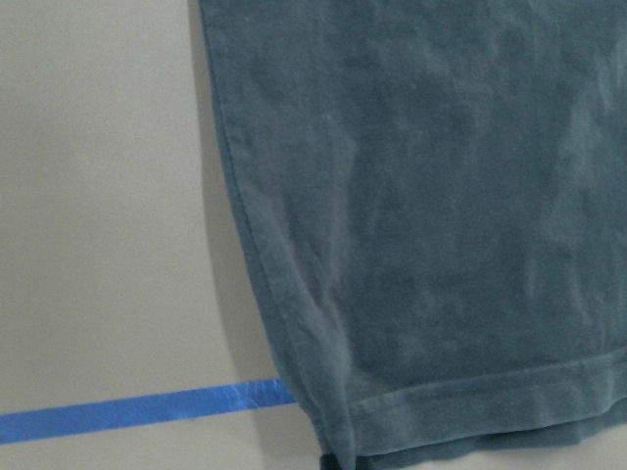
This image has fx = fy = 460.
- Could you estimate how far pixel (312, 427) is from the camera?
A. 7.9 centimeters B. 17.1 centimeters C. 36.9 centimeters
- B.
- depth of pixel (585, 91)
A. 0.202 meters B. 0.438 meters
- A.
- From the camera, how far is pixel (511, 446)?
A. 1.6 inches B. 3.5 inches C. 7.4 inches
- C.
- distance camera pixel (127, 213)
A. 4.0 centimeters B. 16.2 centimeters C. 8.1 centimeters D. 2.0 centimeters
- B.
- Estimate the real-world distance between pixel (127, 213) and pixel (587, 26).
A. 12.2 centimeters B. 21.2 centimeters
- B.
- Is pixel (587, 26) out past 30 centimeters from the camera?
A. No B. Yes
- A.
